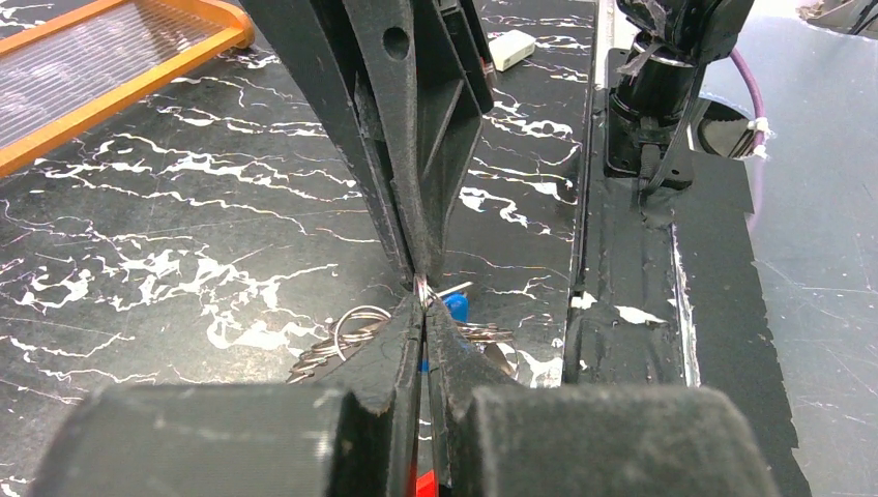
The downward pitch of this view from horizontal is 52°.
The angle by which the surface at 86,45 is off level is 2°.
